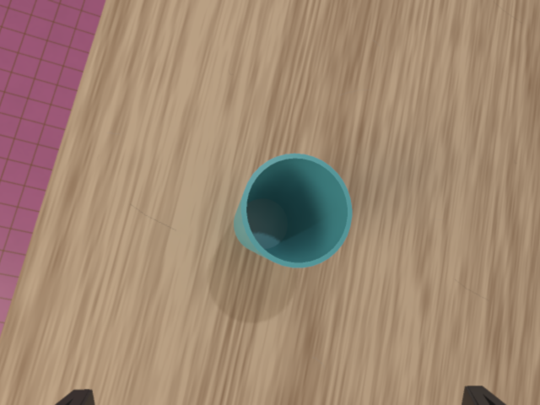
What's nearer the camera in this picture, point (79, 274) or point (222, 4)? Point (79, 274).
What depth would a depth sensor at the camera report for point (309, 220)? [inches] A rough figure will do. Approx. 13 inches.
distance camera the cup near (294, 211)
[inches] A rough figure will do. Approx. 14 inches.
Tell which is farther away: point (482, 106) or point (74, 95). Point (74, 95).
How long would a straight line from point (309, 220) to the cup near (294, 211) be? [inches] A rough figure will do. Approx. 1 inch.
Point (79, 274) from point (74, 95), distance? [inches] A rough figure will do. Approx. 29 inches.
